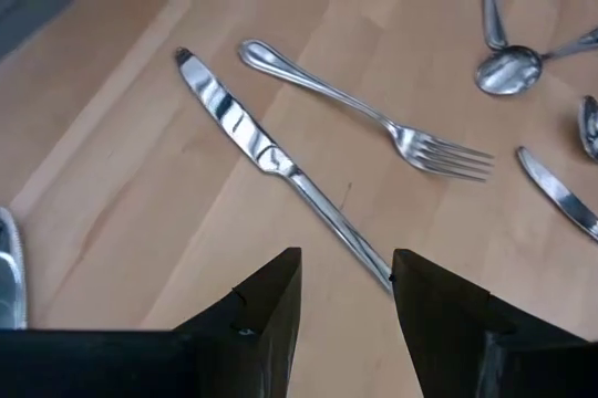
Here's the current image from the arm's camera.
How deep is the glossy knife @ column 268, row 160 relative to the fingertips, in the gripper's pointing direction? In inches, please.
The glossy knife @ column 268, row 160: 5.2 inches.
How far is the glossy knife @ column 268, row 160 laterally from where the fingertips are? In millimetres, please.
Around 33 millimetres left.
